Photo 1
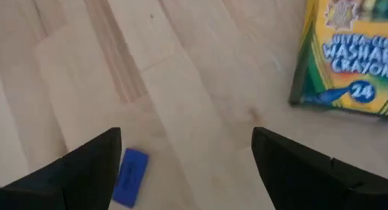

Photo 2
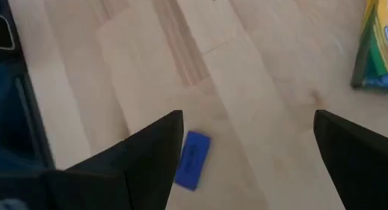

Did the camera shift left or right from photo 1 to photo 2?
left
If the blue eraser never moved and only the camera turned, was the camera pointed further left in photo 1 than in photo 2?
no
